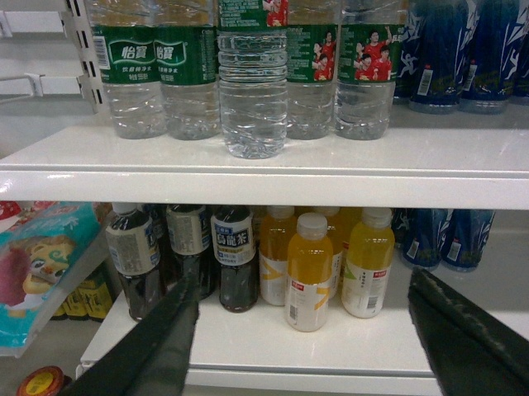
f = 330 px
distance camera to the white cap at (311, 224) - 17.0 inches.
width across the white cap at (311, 224) - 1.5 inches.
